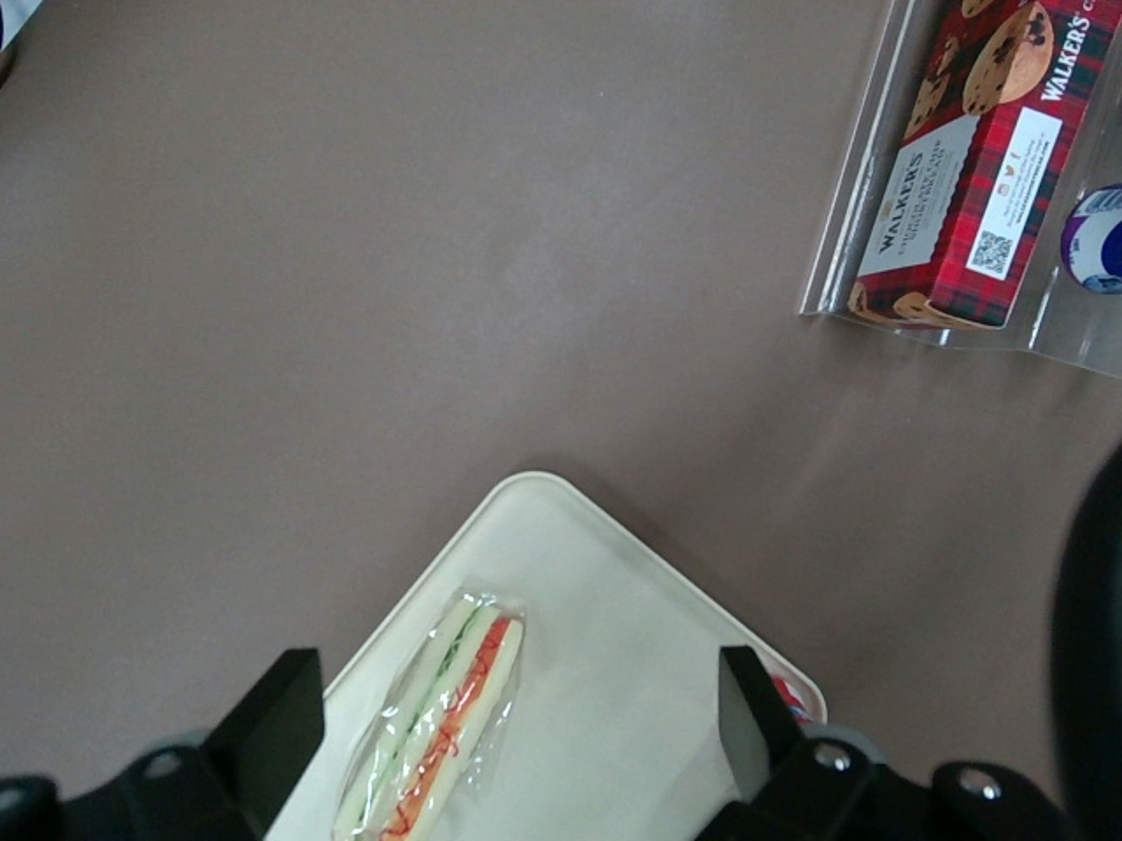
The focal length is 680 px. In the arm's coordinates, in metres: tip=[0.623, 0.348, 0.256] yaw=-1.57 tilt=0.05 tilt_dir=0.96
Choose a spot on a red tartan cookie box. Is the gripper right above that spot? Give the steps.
Red tartan cookie box: at (1014, 65)
Spot straight below the gripper: (573, 467)
Gap right in the picture ≈ 0.197 m
Gap up in the picture ≈ 0.189 m
Picture right, in the arm's axes = (cos(yaw), sin(yaw)) = (cos(-1.57), sin(-1.57)) = (0.001, -1.000)
Picture up, in the arm's axes = (-sin(yaw), cos(yaw)) = (1.000, 0.001)
Move = gap right × picture right + gap up × picture up = 0.197 × (0.001, -1.000) + 0.189 × (1.000, 0.001) = (0.189, -0.197) m
Target = tip + move = (0.623, 0.348) + (0.189, -0.197) = (0.812, 0.151) m
Distance to move = √(0.189² + (-0.197)²) = 0.273 m
Lined up (within 0.02 m)? 0.273 ≥ 0.02, so no
